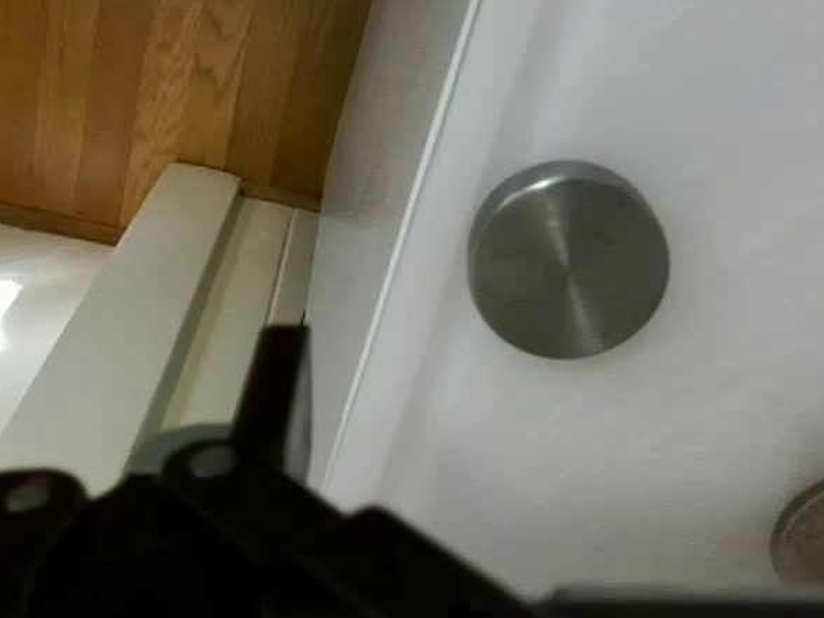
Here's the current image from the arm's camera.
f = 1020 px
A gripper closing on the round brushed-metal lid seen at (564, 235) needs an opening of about 4 centimetres.
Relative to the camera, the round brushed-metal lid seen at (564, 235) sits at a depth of 23 centimetres.
